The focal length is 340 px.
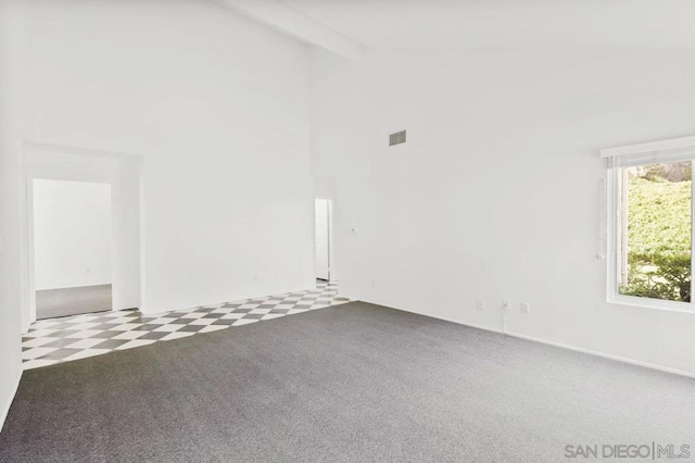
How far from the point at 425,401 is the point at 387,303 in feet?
10.3

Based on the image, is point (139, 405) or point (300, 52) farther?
point (300, 52)

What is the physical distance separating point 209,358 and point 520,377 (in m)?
2.94

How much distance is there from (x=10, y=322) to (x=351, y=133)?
202 inches

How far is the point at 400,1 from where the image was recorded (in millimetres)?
3623

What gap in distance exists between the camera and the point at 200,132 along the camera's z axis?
5.61 m

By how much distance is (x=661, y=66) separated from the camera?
10.0ft

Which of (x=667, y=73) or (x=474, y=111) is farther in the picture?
(x=474, y=111)

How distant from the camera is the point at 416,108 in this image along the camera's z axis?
5176mm

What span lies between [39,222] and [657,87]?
33.9 ft

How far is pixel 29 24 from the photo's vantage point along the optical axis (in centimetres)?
418

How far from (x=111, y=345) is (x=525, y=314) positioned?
4.79 meters

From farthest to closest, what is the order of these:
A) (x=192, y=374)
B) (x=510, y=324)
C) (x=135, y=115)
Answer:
(x=135, y=115), (x=510, y=324), (x=192, y=374)

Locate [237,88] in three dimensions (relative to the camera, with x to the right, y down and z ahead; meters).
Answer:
(-1.97, -2.55, 6.02)

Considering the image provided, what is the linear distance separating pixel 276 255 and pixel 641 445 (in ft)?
18.4

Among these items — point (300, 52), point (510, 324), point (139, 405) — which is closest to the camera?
point (139, 405)

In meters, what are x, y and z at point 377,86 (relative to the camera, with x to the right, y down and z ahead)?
(0.51, -2.46, 5.72)

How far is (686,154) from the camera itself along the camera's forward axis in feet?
9.84

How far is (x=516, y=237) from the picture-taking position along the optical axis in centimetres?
409

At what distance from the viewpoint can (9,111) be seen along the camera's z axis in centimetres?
271

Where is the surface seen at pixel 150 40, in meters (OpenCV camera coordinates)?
(-2.94, -2.85, 5.03)

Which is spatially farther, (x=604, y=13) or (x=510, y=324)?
(x=510, y=324)

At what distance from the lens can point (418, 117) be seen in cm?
515
